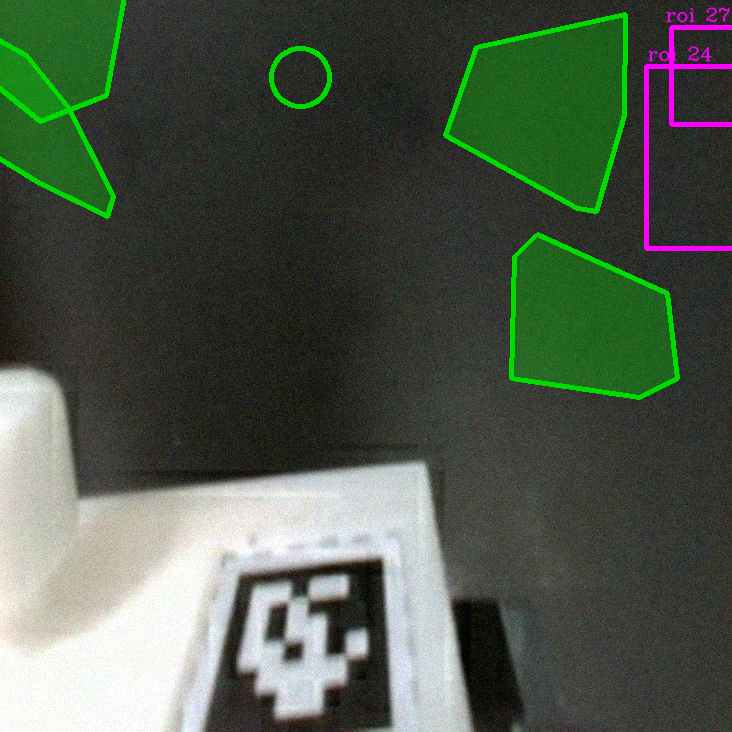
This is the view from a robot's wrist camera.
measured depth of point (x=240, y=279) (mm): 129
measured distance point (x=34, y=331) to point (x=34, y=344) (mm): 2
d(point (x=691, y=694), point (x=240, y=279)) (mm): 151
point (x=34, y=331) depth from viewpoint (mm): 130
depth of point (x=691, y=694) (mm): 158
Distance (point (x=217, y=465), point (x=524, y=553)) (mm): 87
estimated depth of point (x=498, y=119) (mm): 123
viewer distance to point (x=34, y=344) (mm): 131
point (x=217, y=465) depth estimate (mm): 138
